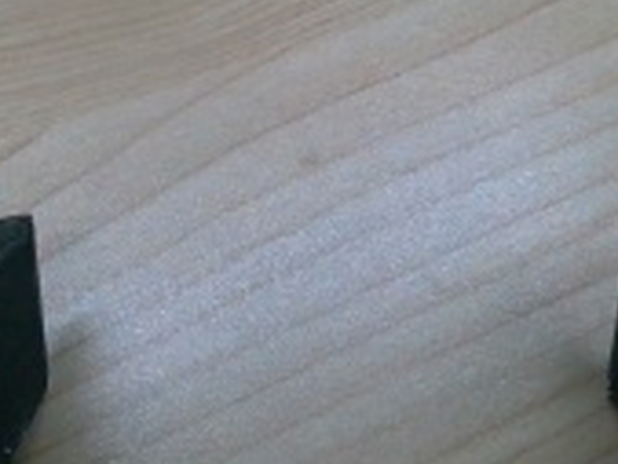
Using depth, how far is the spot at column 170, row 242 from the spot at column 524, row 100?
Approximately 6.1 cm.

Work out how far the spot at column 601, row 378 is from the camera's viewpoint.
Estimated at 10.8 cm.

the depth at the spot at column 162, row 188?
I'd estimate 11.7 cm.

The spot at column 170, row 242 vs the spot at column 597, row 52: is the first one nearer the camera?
Yes

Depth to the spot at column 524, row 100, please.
Roughly 12.8 cm from the viewpoint.

